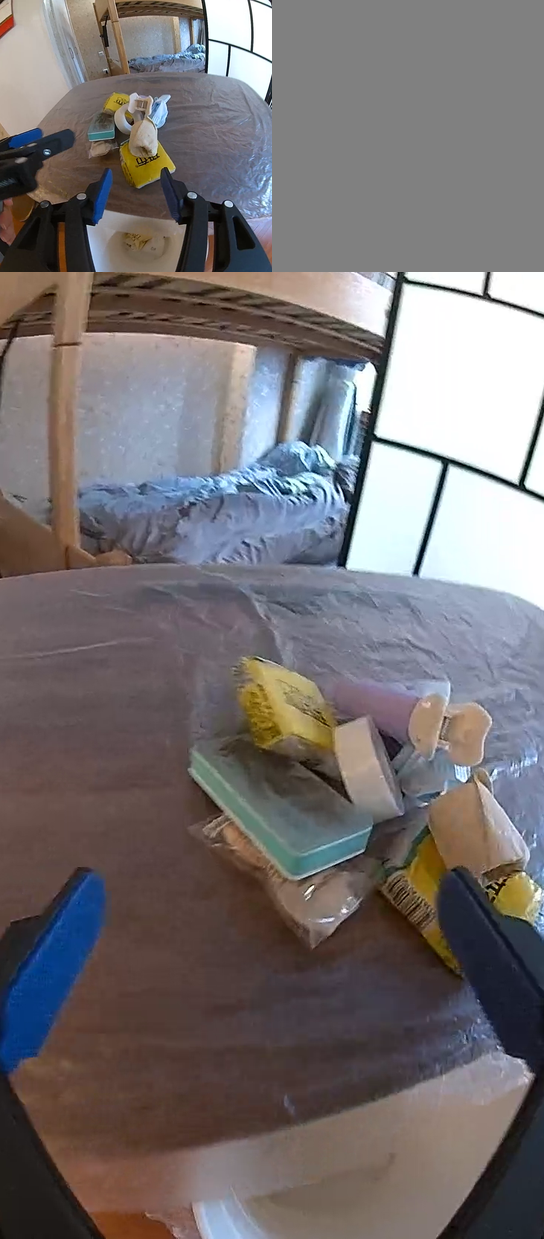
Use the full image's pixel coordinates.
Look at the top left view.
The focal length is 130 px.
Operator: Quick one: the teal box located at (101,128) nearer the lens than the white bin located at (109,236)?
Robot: no
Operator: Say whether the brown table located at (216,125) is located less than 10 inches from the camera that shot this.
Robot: yes
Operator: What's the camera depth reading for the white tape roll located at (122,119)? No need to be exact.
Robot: 8 inches
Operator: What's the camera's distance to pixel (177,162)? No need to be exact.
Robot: 7 inches
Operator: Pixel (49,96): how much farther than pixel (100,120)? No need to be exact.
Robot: 12 inches
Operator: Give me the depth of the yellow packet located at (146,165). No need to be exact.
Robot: 6 inches
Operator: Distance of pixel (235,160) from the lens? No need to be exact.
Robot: 6 inches
